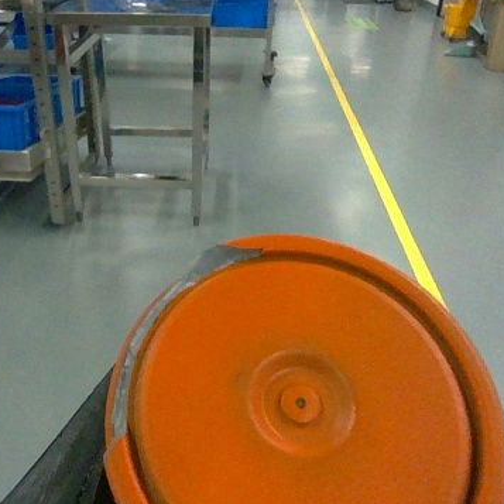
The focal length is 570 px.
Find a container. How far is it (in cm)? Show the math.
Location: (297, 388)
Endpoints: (106, 405), (500, 405)
Apparent span = 500 - 106 = 394 px
True span ≈ 4.6 cm
Depth = focal length * true span / apparent span = 570 * 4.6 / 394 = 6.7 cm
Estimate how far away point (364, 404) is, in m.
0.066
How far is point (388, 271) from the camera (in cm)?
6.8
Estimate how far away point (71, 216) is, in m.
2.319
